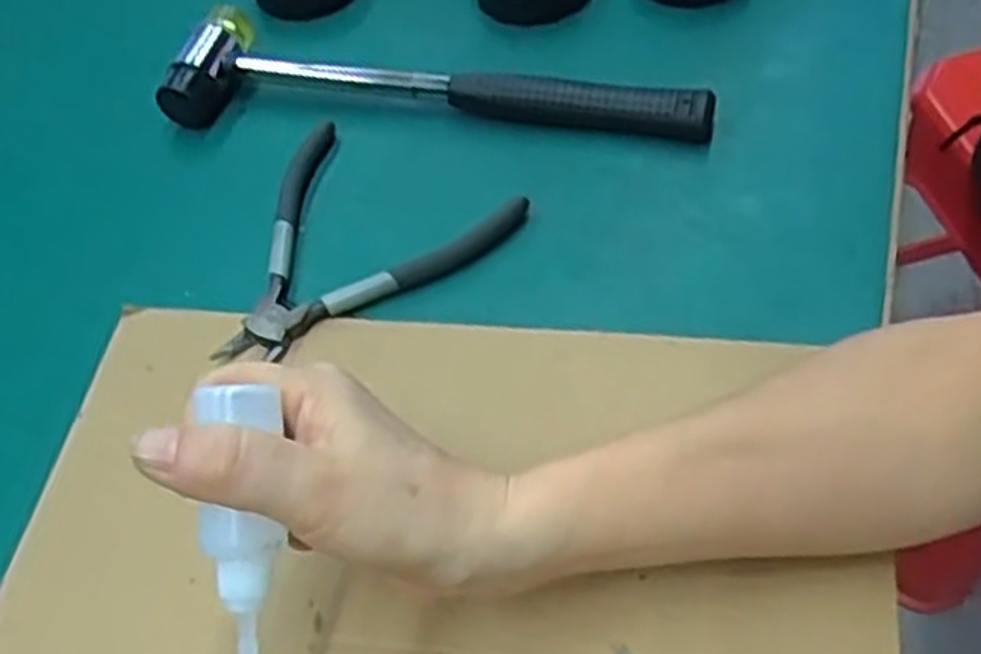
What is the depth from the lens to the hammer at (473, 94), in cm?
51.1
